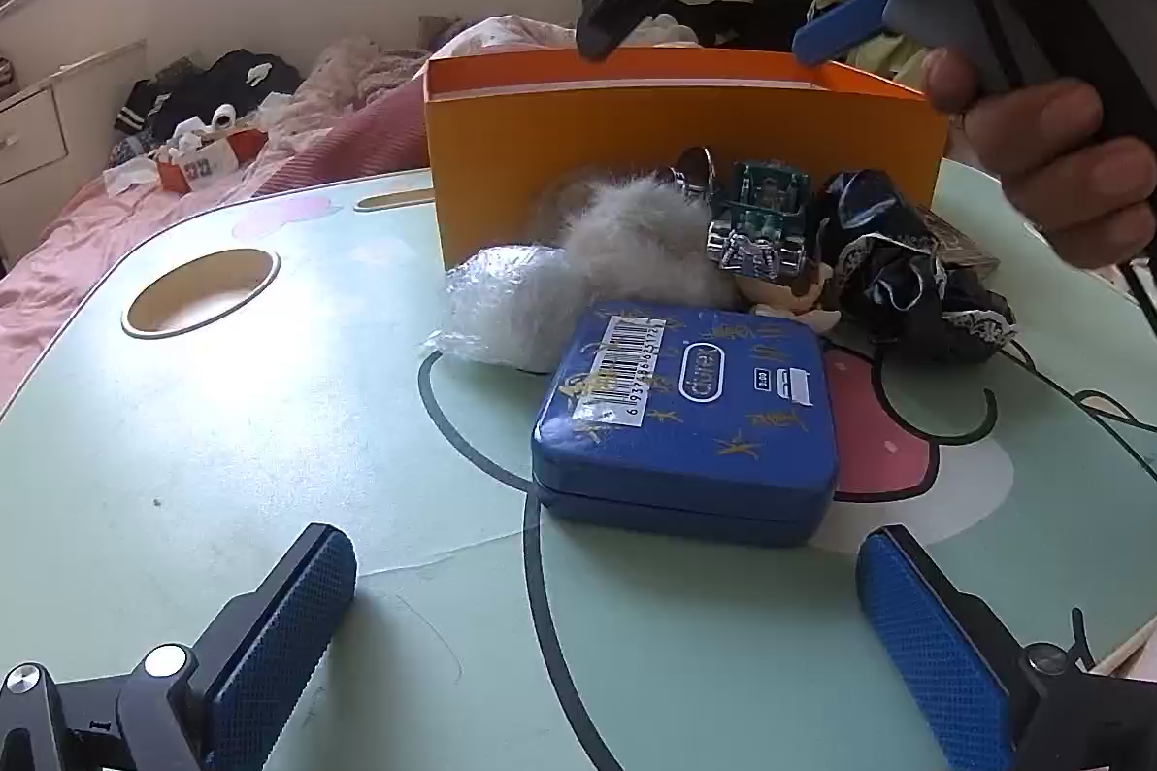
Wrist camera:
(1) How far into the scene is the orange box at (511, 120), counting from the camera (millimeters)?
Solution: 194 millimeters.
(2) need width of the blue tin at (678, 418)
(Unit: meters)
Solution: 0.066 meters.
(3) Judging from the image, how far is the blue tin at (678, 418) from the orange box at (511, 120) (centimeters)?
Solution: 12.4 centimeters.
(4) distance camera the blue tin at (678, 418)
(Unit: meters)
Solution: 0.130 meters.
